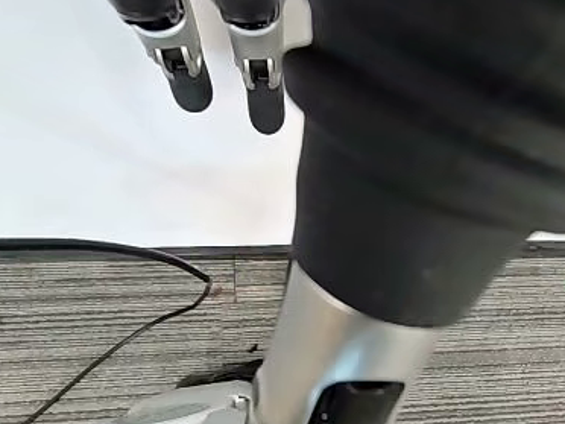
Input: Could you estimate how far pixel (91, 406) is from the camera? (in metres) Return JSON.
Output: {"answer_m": 0.56}
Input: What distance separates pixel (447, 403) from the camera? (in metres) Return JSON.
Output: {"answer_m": 0.59}
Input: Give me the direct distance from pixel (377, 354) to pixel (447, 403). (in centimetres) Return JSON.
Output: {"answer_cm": 59}
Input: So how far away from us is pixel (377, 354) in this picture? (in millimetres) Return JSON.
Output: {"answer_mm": 78}
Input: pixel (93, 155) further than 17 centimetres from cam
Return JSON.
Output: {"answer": true}
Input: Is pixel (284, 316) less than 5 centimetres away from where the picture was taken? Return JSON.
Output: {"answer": false}
